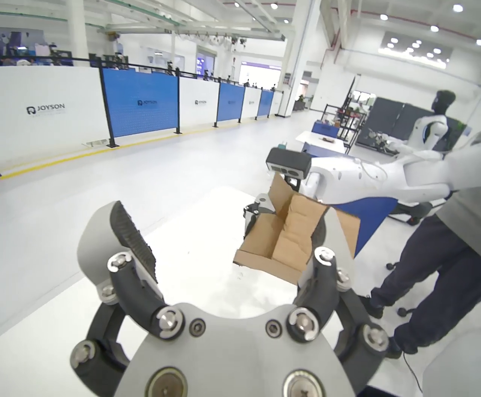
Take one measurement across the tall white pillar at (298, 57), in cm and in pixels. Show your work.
Actual span ≈ 70.2 cm
Edges: (284, 54), (307, 59)
Span in the image = √((307 - 284)² + (59 - 54)²) = 24 px
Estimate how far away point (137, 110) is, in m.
2.76
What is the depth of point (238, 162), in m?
2.89
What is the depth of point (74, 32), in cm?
186.7
